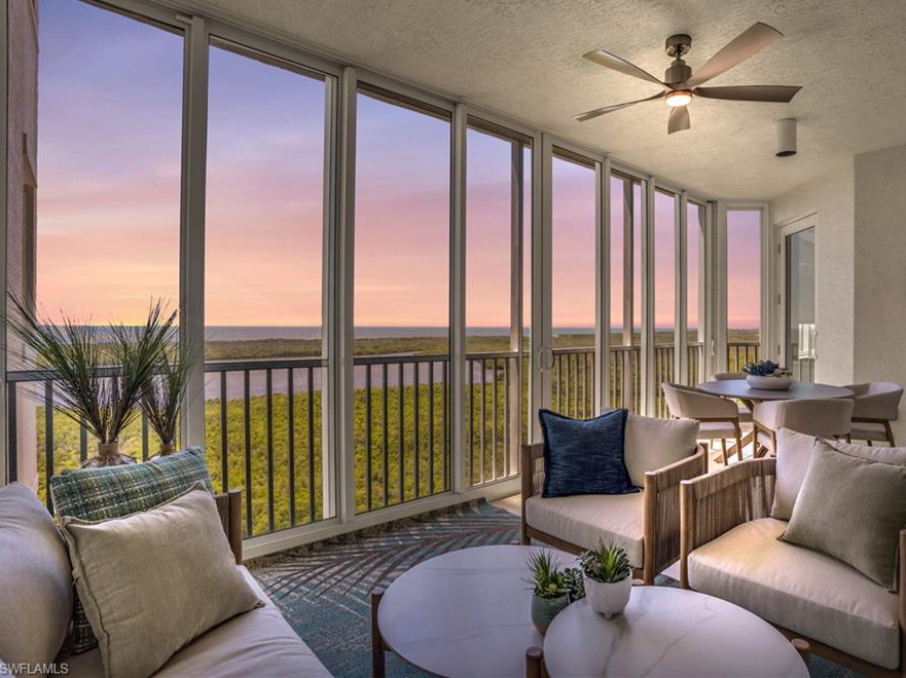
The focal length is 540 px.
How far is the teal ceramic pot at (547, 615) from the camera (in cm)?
152.4
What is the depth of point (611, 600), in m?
1.505
